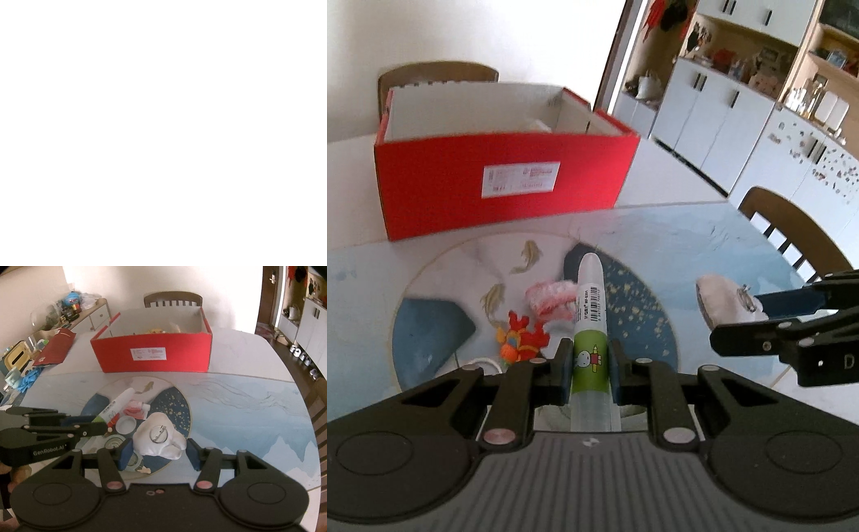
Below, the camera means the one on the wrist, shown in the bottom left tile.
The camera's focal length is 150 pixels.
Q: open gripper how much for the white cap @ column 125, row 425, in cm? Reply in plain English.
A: A grasp on the white cap @ column 125, row 425 requires a jaw opening of about 3.9 cm.
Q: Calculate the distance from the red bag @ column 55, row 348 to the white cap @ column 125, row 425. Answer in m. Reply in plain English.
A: distance from the red bag @ column 55, row 348 to the white cap @ column 125, row 425 is roughly 0.524 m
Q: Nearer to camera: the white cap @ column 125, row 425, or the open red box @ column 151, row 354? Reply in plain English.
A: Of the white cap @ column 125, row 425 and the open red box @ column 151, row 354, the shallower in depth is the white cap.
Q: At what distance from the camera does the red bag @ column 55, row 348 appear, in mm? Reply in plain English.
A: The camera sees the red bag @ column 55, row 348 at a depth of 496 mm.
